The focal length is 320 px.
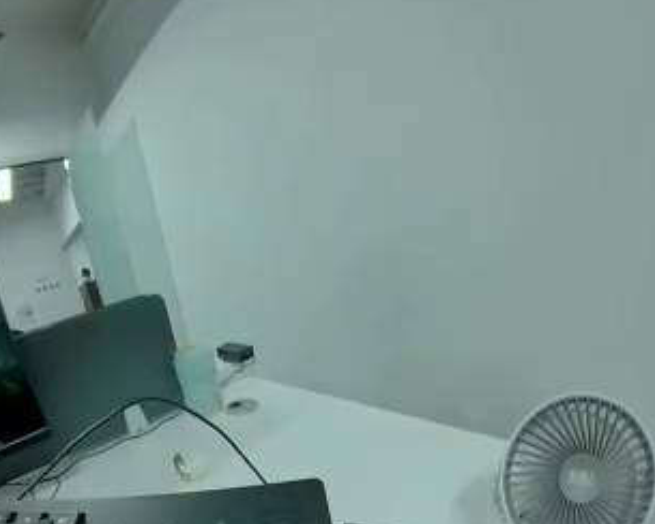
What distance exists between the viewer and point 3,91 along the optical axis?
6.016 ft

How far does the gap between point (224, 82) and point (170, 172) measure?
2.141ft

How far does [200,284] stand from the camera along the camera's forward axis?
1820 mm

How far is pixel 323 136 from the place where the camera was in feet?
4.079

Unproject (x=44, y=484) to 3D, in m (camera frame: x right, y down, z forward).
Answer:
(-0.428, 0.335, 0.288)

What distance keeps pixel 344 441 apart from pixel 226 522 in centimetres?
39.9

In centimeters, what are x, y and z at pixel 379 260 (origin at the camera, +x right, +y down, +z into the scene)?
(17.5, -0.5, 118.8)

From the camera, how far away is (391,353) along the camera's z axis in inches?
46.83

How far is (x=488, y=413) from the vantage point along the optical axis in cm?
99.9

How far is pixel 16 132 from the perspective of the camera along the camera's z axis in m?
1.907

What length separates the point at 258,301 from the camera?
5.102 ft

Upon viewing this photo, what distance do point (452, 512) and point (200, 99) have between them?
1.834 m

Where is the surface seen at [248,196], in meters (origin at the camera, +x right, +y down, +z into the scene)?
(-0.343, -0.307, 1.499)

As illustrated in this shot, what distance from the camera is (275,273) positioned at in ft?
4.829

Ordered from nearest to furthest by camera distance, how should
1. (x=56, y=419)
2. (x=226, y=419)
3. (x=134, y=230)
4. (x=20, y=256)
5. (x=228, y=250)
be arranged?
(x=56, y=419) → (x=226, y=419) → (x=228, y=250) → (x=134, y=230) → (x=20, y=256)

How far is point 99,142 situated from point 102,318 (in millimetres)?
2010

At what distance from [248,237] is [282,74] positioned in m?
0.704

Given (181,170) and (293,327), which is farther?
(181,170)

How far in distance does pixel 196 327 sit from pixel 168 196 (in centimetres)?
85.2

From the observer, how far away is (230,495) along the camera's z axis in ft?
0.278

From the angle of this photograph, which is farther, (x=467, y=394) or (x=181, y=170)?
(x=181, y=170)

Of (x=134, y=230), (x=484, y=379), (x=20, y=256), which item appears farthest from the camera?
(x=20, y=256)

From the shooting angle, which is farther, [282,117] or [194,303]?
[194,303]
